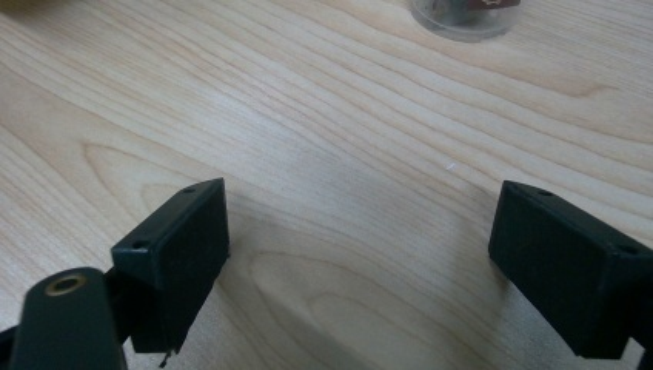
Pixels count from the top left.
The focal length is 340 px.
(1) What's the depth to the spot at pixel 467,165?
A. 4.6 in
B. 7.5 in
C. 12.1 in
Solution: A.
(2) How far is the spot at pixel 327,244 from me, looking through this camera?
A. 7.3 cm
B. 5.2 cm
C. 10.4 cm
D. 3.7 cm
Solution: C.
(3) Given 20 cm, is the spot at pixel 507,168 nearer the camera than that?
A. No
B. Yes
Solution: B.
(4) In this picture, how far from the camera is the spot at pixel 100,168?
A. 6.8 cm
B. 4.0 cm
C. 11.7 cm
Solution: C.
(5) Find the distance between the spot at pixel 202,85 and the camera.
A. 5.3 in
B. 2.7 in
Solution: A.
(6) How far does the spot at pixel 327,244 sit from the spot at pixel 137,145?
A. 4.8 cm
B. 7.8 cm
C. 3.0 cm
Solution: B.
